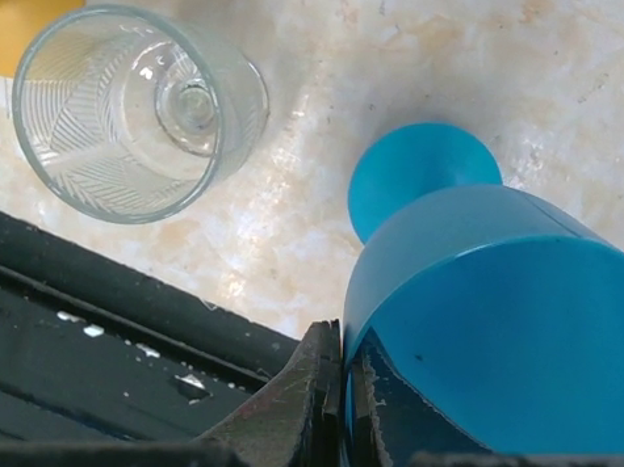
How far is the point at (318, 217) from where the picture was taken? A rough figure will do. Reply in plain English. -> The point at (318, 217) has a depth from the camera of 304 mm.
How far away from the viewer does the point at (325, 293) sit? A rough figure will do. Reply in plain English. -> The depth of the point at (325, 293) is 315 mm.
Which is at a greater distance from the camera, the point at (245, 287) or the point at (417, 331)? Reply in plain English. -> Of the point at (245, 287) and the point at (417, 331), the one with the larger depth is the point at (245, 287).
Is the point at (154, 242) nearer the camera than the point at (367, 420), or is it the reverse? Reply in plain English. -> Of the point at (154, 242) and the point at (367, 420), nearest the camera position is the point at (367, 420).
What's the 3D distance the point at (367, 420) to the point at (318, 217)? A rough figure will do. Reply in plain English. -> Measured in 3D, the distance from the point at (367, 420) to the point at (318, 217) is 223 mm.
Depth estimate for the point at (568, 173), please. A rough figure will do. Reply in plain English. -> The distance between the lens and the point at (568, 173) is 285 mm.
